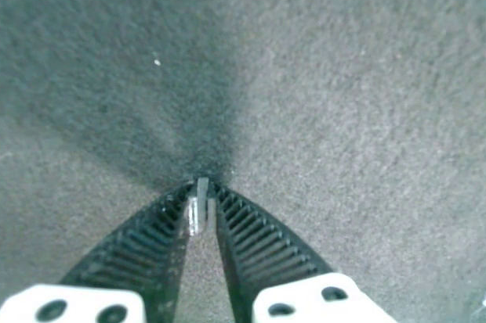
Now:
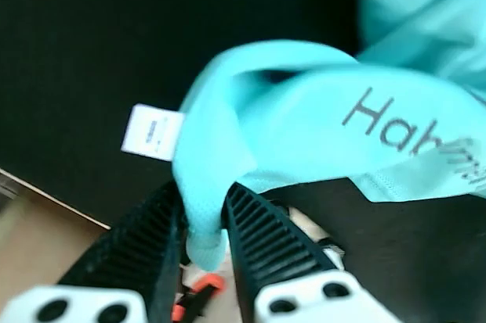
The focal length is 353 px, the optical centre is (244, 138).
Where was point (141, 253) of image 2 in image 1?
on the gripper
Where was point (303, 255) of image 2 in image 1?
on the gripper
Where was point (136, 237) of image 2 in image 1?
on the gripper
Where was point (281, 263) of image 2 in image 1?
on the gripper
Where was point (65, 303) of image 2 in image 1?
on the gripper
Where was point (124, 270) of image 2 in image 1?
on the gripper
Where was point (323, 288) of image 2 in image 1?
on the gripper
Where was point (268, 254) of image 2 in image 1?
on the gripper
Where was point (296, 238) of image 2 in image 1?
on the gripper
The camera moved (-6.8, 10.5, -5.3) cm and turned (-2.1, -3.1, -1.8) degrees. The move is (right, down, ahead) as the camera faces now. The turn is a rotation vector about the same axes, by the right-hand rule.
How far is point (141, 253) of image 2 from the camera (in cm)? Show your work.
Match in image 1: it moves with the camera, so can't triangulate
Depth by eye ≈ 9.0 cm
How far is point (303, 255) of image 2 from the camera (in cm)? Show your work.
Match in image 1: it moves with the camera, so can't triangulate
Depth by eye ≈ 8.9 cm
